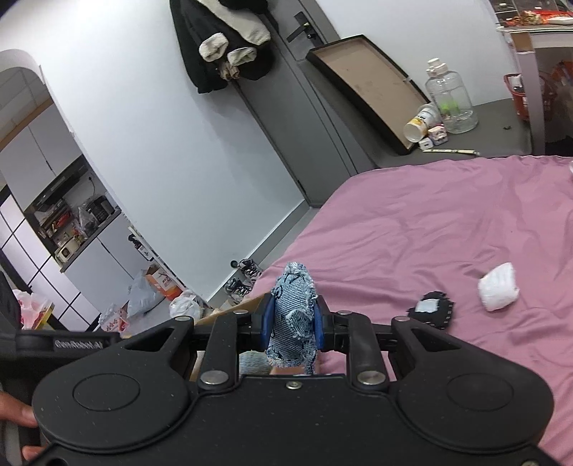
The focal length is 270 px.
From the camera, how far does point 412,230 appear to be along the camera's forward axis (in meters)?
0.386

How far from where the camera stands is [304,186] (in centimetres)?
167.0

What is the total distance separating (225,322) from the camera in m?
0.087

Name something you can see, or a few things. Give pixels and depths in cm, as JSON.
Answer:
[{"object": "white wad", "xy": [498, 286], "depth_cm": 20.5}, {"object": "pink bedsheet", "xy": [429, 229], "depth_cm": 36.6}]

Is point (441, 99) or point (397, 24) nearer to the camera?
point (441, 99)

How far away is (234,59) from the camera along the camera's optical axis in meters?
0.940

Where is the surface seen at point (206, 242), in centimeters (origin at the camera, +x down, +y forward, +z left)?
(3.1, 138.3, 46.8)

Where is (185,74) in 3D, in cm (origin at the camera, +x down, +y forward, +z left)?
(-87.1, 116.3, 58.4)

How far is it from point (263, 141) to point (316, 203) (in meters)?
0.518

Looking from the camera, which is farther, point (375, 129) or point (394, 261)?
point (375, 129)

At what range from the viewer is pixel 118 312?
6.025ft

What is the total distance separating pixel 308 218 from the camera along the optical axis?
5.472ft

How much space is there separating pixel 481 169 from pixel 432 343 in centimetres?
44.3

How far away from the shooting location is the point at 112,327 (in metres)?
1.746

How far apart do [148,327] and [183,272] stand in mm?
702

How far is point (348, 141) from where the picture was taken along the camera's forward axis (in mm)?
1202

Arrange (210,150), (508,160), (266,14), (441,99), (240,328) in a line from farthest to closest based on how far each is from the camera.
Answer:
(210,150) > (266,14) > (441,99) > (508,160) > (240,328)

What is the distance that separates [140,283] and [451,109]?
2.210 meters
